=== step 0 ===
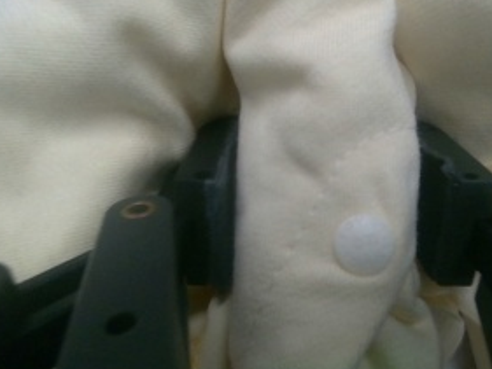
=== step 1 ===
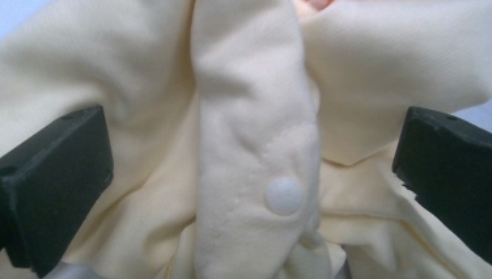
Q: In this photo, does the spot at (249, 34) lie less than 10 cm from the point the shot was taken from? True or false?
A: True
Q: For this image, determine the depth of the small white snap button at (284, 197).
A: Close to 6.8 cm.
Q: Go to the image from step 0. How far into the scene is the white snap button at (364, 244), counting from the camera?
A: I'd say 5.9 cm.
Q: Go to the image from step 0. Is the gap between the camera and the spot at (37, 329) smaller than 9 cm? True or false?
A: True
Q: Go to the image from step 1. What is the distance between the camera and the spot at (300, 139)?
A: 7.2 cm.
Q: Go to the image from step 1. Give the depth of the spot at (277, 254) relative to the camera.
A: Approximately 6.5 cm.
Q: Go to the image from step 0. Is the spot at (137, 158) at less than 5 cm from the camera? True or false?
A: False
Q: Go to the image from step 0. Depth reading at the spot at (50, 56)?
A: 7.0 cm or so.
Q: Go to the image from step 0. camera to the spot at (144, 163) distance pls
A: It's 7.7 cm away.
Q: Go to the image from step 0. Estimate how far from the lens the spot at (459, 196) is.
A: I'd say 6.0 cm.
